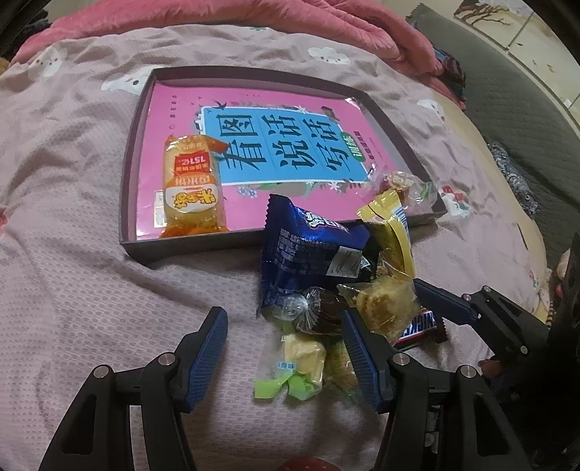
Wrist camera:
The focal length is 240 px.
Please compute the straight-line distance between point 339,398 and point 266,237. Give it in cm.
Approximately 11.8 centimetres.
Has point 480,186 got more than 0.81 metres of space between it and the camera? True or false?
False.
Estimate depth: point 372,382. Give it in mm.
Around 66 millimetres.
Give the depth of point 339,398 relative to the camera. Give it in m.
0.131 metres.
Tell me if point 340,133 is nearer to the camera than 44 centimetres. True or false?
True.
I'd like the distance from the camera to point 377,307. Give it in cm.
Estimated at 13.0 centimetres.
